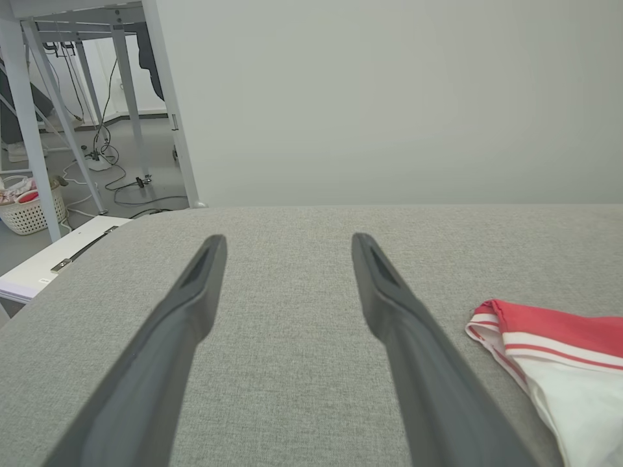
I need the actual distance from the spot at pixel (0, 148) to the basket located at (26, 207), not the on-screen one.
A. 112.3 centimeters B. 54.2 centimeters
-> A.
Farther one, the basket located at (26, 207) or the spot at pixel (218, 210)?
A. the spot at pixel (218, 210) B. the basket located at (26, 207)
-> B.
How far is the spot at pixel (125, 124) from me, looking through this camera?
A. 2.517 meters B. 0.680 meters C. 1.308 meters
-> A.
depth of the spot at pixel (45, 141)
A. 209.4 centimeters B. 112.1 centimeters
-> A.
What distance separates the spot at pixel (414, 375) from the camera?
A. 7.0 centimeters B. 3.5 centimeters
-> A.
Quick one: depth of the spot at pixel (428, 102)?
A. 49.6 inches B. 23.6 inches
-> B.
